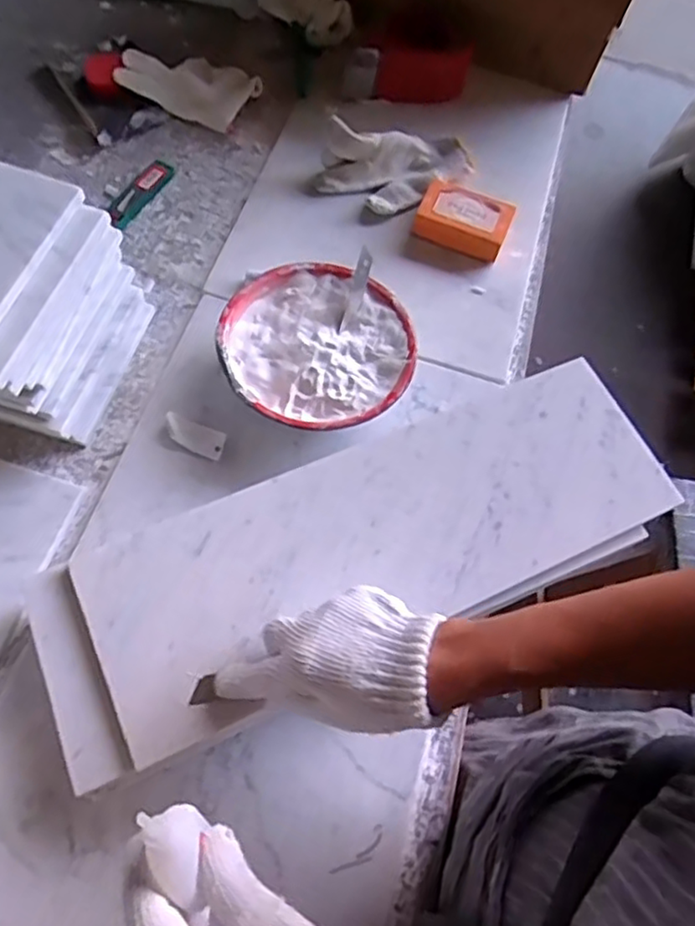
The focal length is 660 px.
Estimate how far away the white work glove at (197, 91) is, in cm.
77.0
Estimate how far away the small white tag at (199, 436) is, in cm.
57.4
